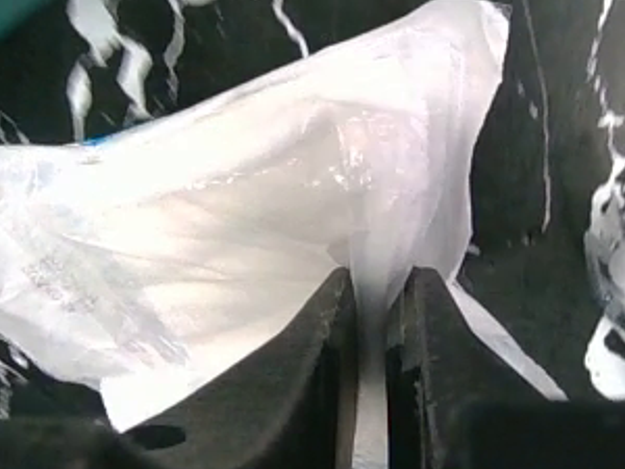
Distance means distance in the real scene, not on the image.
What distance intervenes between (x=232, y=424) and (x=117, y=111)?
0.149 meters

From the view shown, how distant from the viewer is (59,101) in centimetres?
21.6

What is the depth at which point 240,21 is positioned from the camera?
0.638 ft

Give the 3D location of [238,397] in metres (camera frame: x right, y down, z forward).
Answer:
(-0.007, 0.017, 0.087)

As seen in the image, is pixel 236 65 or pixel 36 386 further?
pixel 36 386

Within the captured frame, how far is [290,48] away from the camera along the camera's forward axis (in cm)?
19.4

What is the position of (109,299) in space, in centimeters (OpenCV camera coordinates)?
(-3.8, 1.2, 16.2)

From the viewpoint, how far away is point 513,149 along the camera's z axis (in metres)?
0.191

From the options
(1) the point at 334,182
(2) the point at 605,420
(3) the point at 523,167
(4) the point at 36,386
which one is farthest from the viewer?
(4) the point at 36,386

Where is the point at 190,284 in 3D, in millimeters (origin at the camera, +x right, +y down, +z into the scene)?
(-22, 9, 159)

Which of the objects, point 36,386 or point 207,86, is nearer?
point 207,86

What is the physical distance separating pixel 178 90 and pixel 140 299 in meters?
0.065

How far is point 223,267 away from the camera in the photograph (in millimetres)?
157

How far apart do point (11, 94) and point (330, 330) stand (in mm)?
142

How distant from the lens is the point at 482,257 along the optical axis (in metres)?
0.205

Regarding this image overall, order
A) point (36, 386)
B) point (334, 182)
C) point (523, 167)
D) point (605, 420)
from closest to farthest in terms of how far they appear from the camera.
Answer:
point (605, 420) → point (334, 182) → point (523, 167) → point (36, 386)

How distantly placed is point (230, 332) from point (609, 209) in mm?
96

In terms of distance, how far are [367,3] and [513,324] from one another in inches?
3.54

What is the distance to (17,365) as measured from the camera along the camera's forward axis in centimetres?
25.7

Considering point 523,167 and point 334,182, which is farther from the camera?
point 523,167

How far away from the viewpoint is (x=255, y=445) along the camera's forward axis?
2.76 inches

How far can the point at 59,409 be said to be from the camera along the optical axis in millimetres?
262

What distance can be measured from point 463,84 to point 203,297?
2.51 inches
